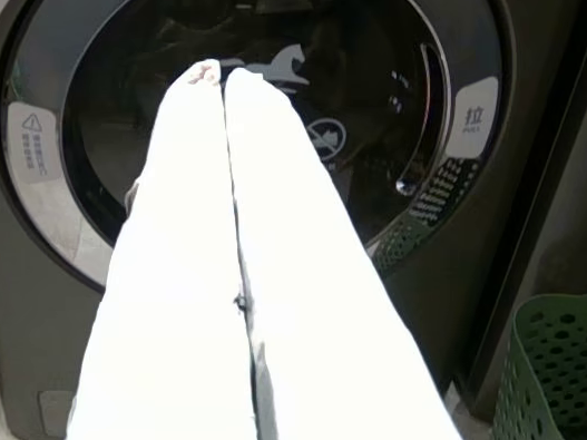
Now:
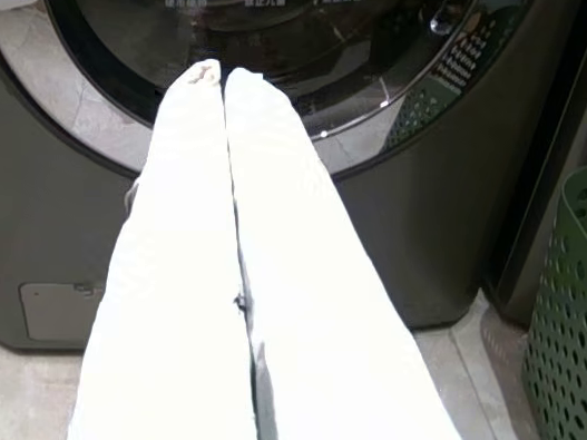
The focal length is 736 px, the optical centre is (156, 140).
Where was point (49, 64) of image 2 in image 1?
[68, 223]
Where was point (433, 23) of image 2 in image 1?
[399, 185]
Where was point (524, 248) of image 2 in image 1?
[487, 356]
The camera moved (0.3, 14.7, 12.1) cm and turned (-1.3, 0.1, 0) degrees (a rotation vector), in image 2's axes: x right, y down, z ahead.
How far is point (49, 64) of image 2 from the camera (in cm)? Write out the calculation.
Match in image 1: (68, 223)
Lens distortion: small
Corrected for the turn = (68, 223) rotated by (1.3, -0.1, 0) degrees = (67, 206)
Disparity in y = 206 - 64 = 142 px
Pixels from centre = 206 - 140 = 66 px
Depth = (focal length * move down - pixels from centre * move ahead) / disparity = (736 * 14.7 - 66 * 12.1) / 142 = (10819.2 - 798.6) / 142 = 10020.6 / 142 = 70.6 cm
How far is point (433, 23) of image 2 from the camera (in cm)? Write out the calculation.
Match in image 1: (399, 185)
Lens distortion: small
Corrected for the turn = (399, 185) rotated by (1.3, -0.1, 0) degrees = (397, 168)
Disparity in y = 168 - 23 = 145 px
Pixels from centre = 168 - 140 = 28 px
Depth = (focal length * move down - pixels from centre * move ahead) / disparity = (736 * 14.7 - 28 * 12.1) / 145 = (10819.2 - 338.8) / 145 = 10480.4 / 145 = 72.3 cm
